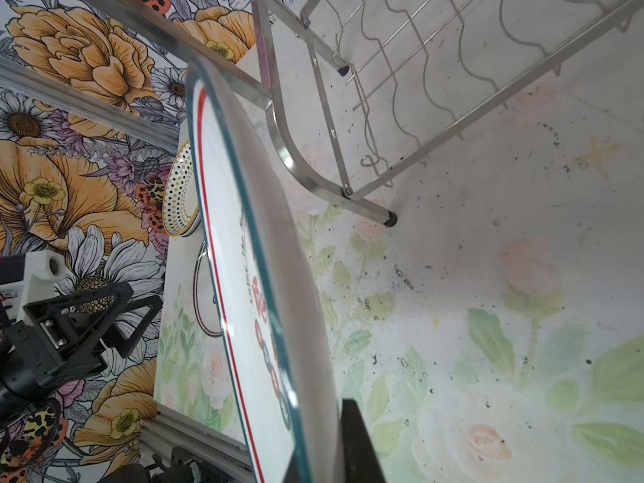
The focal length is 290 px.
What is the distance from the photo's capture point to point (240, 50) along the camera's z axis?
0.65 meters

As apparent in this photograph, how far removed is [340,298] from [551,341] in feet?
0.69

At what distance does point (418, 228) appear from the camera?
0.984 ft

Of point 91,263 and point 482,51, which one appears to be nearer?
point 482,51

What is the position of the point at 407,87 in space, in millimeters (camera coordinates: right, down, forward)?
(99, -165, 338)

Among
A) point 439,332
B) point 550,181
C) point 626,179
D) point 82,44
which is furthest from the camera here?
point 82,44

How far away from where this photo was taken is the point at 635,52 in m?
0.20

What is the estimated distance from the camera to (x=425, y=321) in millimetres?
280

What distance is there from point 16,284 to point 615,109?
1.842 ft

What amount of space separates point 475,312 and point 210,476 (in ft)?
1.62

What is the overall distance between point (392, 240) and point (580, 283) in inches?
6.39

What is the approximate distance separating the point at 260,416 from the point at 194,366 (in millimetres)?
483

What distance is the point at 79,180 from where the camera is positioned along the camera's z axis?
745 millimetres

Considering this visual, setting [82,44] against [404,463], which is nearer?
[404,463]

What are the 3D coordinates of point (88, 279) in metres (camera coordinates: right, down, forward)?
(-0.559, 0.086, 0.716)

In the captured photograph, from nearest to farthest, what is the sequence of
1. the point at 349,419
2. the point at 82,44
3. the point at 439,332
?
the point at 349,419, the point at 439,332, the point at 82,44

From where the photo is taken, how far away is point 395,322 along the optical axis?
301 mm

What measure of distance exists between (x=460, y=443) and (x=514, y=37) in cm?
34.2

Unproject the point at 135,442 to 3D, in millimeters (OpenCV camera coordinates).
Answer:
(-457, 462, 717)

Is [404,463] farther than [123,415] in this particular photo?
No

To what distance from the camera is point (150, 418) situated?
2.438 ft

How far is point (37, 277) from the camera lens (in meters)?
0.33

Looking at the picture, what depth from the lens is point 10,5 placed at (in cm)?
56.5
